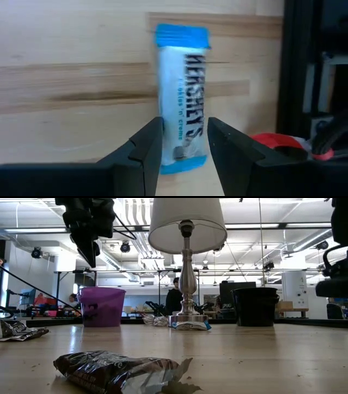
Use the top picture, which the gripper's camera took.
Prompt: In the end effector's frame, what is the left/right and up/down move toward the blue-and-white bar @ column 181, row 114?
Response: left: 0.005 m, then up: 0.009 m

